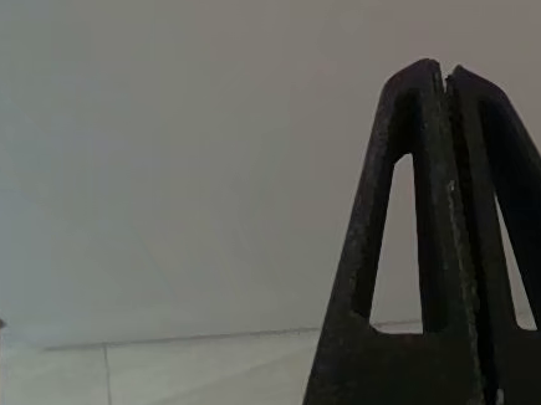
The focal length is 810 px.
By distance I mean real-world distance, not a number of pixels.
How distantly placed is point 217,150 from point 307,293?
254 mm

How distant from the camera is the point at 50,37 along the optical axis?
0.558m

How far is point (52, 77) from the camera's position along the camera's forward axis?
0.594 m

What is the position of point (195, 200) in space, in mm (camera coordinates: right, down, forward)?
(-63, -1, 717)

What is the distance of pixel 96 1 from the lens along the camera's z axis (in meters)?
0.527

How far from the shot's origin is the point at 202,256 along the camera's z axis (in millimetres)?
802

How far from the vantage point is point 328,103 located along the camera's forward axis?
0.593 metres

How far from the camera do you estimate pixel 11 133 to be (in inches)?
25.86

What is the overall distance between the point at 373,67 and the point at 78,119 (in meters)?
0.233

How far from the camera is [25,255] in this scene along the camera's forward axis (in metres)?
0.826

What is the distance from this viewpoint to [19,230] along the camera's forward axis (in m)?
0.788

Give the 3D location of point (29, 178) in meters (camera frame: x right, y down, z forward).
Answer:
(-0.200, -0.021, 0.707)

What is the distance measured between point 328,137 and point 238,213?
0.465ft

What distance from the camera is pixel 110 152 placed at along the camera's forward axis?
666mm

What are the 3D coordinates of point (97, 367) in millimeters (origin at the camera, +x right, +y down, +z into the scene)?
(-200, 193, 1004)
